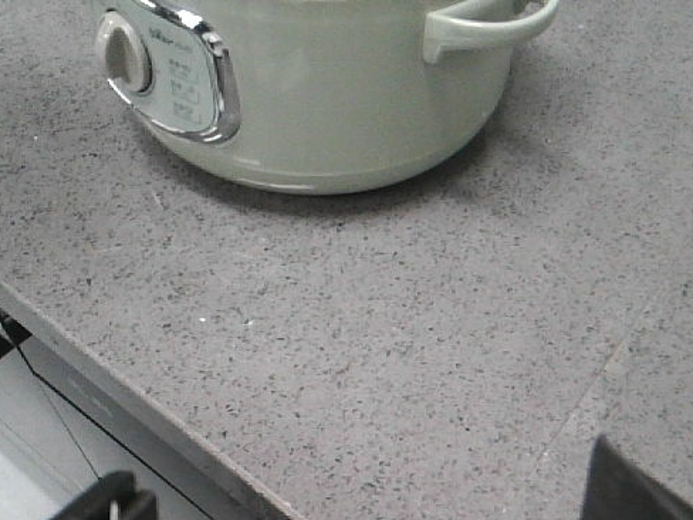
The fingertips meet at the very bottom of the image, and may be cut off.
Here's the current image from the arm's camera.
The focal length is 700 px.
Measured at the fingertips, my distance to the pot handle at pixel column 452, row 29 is 10 inches.
